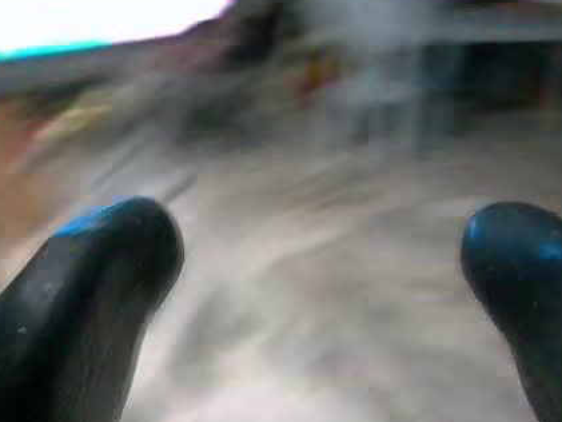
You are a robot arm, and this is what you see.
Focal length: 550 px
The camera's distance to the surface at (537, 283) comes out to 0.079 m.
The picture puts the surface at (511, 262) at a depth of 0.085 m.
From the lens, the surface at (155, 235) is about 0.089 m away.
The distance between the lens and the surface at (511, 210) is 0.099 m.
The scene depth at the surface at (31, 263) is 0.083 m.
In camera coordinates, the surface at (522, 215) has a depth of 0.093 m.
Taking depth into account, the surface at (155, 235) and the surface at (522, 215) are 0.063 m apart.
